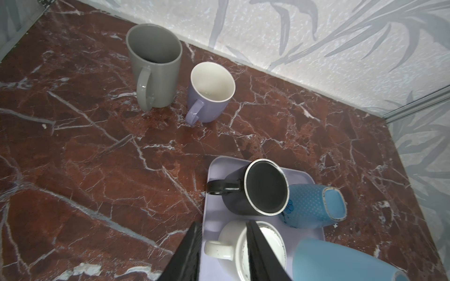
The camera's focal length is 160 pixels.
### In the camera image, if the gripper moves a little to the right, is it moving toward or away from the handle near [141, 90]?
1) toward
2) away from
2

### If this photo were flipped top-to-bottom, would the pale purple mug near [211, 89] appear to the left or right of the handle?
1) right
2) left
1

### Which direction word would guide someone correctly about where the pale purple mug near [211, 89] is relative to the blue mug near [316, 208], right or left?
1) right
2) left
2

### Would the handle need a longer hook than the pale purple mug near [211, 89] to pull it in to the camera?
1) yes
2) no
2

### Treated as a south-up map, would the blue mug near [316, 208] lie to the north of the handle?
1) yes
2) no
1

